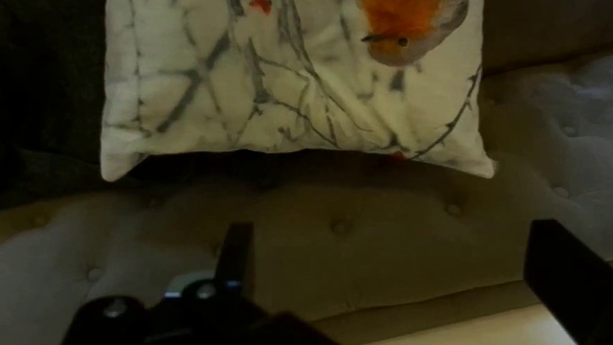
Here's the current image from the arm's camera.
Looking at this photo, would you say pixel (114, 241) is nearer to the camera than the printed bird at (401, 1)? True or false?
False.
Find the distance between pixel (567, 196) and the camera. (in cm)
Approximately 70.2 cm.
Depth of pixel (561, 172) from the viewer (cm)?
72.5 cm.
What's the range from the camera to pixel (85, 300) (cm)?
61.1 cm or so.
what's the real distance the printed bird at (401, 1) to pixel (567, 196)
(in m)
roughly 0.386 m
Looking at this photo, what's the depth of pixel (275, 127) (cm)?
It's roughly 55.9 cm from the lens.
